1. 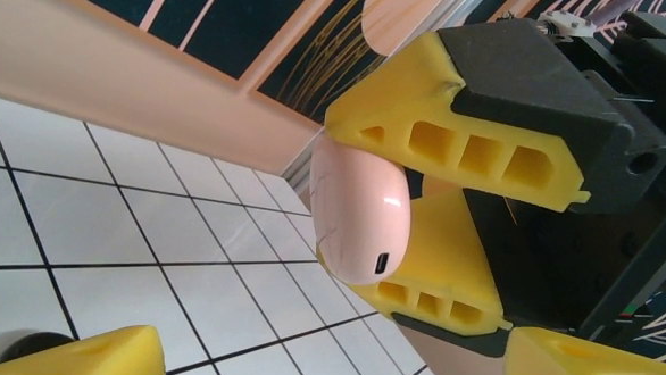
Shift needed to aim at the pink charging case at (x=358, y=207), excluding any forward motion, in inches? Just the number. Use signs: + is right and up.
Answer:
(0.2, 0.6)
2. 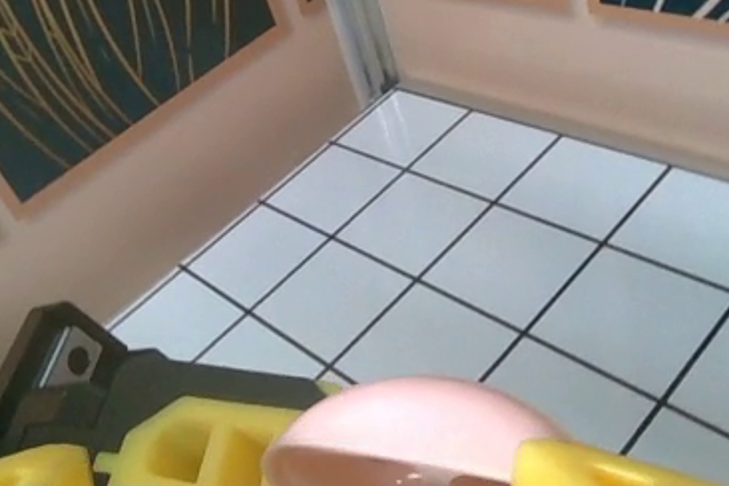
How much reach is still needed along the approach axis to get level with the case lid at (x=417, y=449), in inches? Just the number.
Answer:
0.3
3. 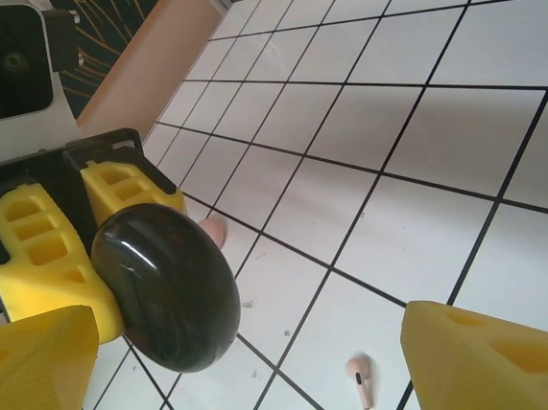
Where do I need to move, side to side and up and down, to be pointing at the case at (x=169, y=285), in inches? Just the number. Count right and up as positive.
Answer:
(-0.7, 0.5)
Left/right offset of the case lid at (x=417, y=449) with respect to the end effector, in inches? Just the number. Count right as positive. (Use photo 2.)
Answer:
0.6
